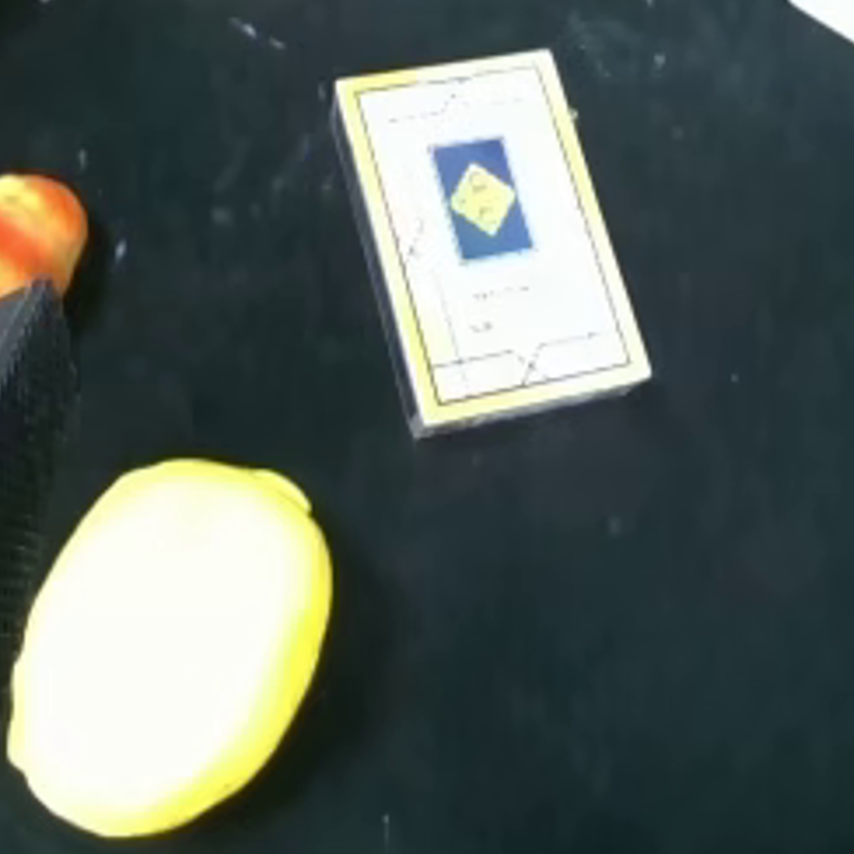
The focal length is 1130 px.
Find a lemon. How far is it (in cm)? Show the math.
Position in the image: (173, 645)
Opposite edges: (81, 823), (258, 469)
Apparent size = √((258 − 81)² + (823 − 469)²) = 396 px
Real size ≈ 7.6 cm
Distance = focal length × real size ÷ apparent size = 1130 × 7.6 ÷ 396 = 21.7 cm
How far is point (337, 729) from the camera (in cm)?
26.8
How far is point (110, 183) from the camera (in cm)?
30.2
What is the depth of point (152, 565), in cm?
22.3
